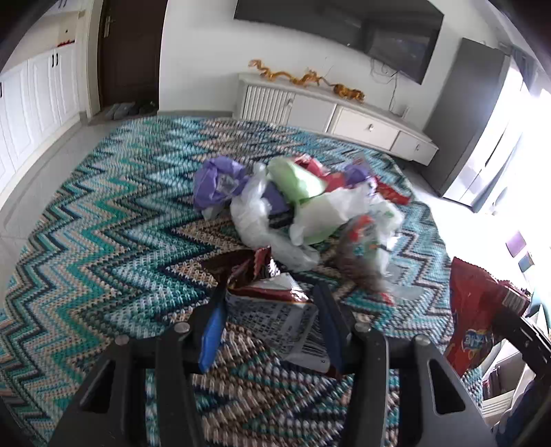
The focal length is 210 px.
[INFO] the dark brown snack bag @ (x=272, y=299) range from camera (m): 0.10
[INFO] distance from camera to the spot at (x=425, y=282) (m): 0.20
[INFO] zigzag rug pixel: (x=103, y=241)
